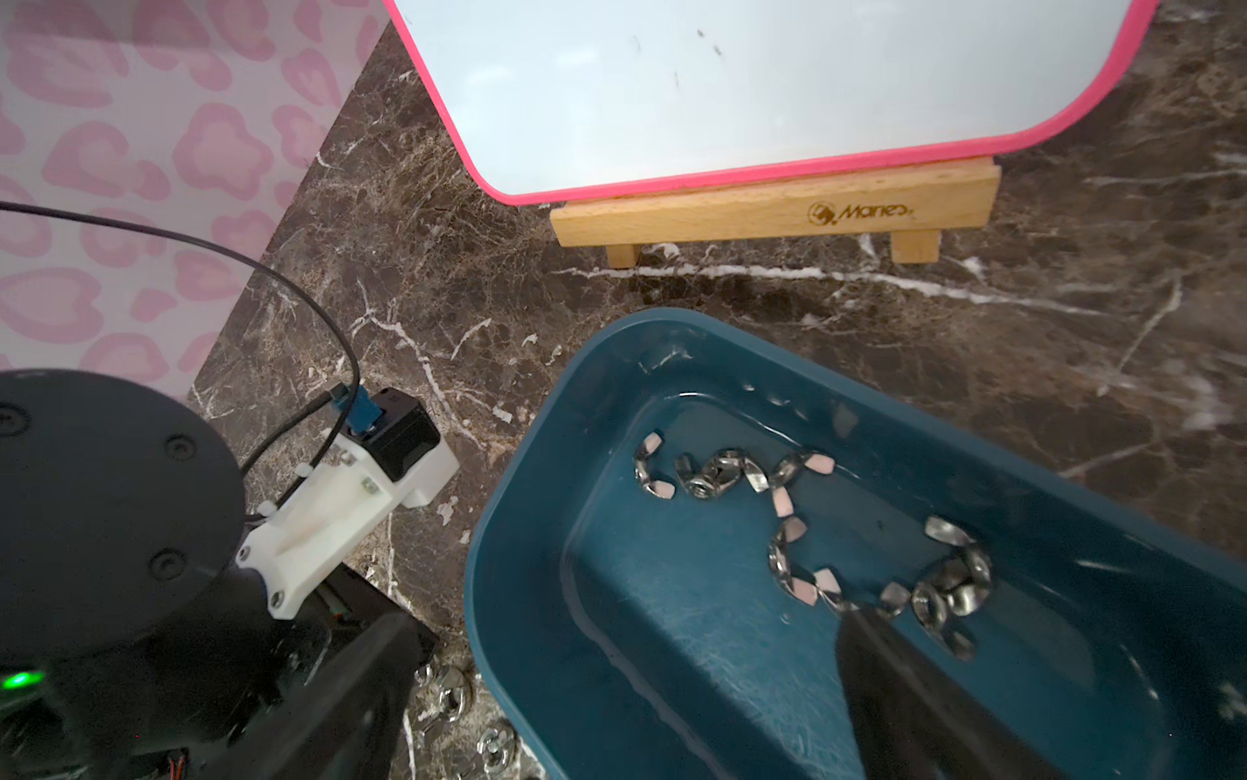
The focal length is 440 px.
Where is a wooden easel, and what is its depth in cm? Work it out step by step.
Pixel: (769, 209)
Endpoints: (608, 247), (993, 204)
Apparent size = sqrt((993 - 608)^2 + (247 - 204)^2) = 387 px
Physical size: about 18.1 cm
Distance = focal length * physical size / apparent size = 440 * 18.1 / 387 = 20.6 cm
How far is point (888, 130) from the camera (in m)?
0.168
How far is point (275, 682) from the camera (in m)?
0.160
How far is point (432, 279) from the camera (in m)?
0.361
